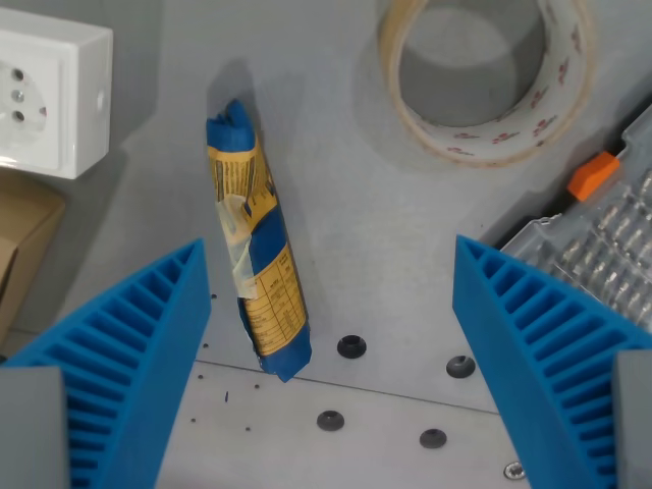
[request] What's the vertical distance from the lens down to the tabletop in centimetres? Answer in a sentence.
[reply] The camera is at 31.4 cm.
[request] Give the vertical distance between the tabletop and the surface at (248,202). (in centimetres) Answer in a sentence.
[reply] It's 2.1 cm up.
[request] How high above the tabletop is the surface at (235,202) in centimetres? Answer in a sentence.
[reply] Its height is 3.3 cm.
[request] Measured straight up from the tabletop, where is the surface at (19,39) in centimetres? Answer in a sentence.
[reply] It's 4.3 cm up.
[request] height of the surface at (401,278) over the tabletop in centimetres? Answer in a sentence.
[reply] It's 0.0 cm up.
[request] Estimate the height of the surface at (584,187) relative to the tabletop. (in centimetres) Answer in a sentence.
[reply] It's 1.8 cm up.
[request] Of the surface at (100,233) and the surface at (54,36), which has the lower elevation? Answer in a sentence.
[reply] The surface at (100,233) is lower.
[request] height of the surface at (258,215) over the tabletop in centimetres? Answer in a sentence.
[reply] It's 1.9 cm up.
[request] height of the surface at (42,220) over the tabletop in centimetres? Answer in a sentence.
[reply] It's 3.4 cm up.
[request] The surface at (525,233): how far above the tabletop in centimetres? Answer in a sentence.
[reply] Its height is 1.5 cm.
